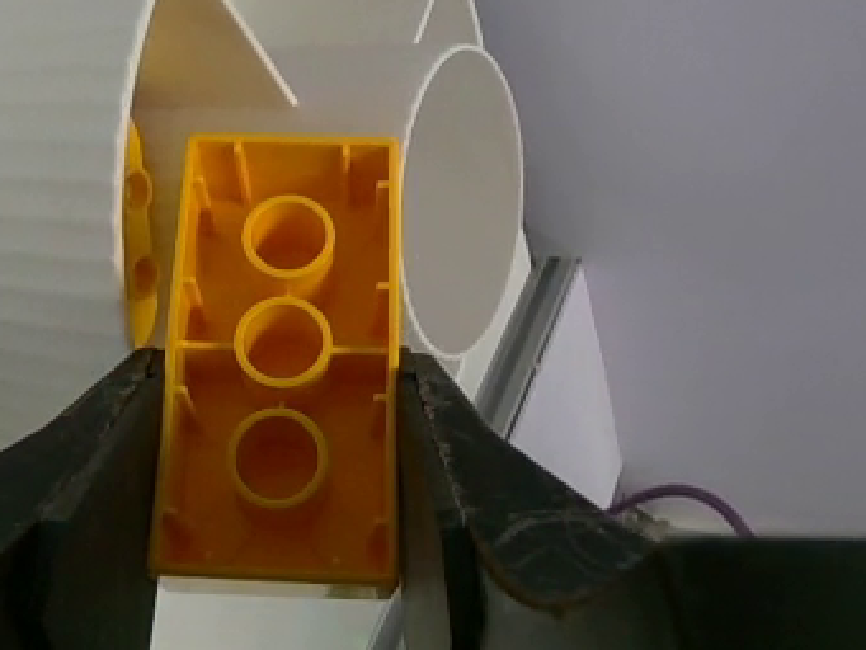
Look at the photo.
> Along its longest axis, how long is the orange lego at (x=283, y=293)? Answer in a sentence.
My estimate is 2.5 inches.
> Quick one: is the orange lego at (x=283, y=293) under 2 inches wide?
yep
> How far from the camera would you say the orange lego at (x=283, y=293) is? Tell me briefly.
Maybe 5.7 inches.
